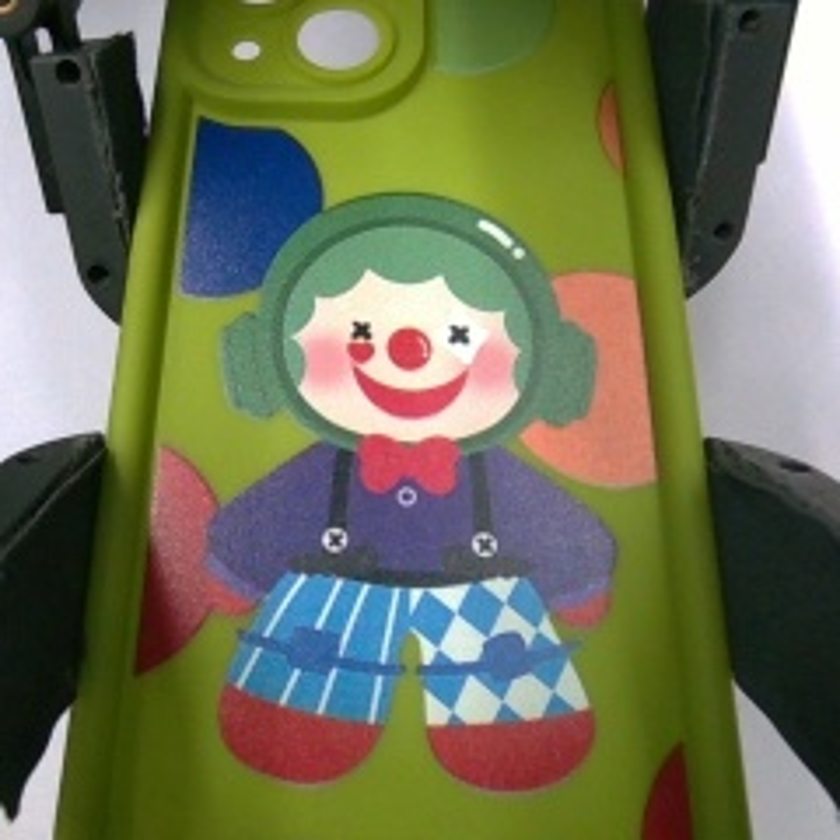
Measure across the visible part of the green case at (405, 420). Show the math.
True span ≈ 6.5 cm
Edge pixels: (113, 420), (694, 420)
Span in pixels = 694 − 113 = 581 px
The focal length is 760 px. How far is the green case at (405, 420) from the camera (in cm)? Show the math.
Distance from the camera = focal length × true span / span in pixels = 760 × 6.5 / 581 = 8.5 cm
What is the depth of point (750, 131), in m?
0.10
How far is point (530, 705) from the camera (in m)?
0.08
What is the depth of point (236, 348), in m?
0.09
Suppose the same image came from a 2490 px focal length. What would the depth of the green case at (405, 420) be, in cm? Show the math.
Distance from the camera = focal length × true span / span in pixels = 2490 × 6.5 / 581 = 27.9 cm
